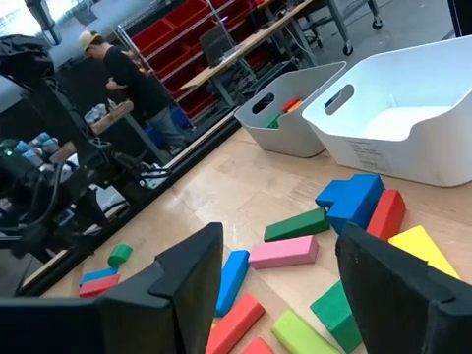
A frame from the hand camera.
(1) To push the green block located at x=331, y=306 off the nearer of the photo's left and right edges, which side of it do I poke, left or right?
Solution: Left
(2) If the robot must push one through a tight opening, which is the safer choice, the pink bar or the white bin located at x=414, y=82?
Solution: The pink bar
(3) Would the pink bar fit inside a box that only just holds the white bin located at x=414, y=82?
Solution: Yes
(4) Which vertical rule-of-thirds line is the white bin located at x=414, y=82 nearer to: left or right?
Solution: Right
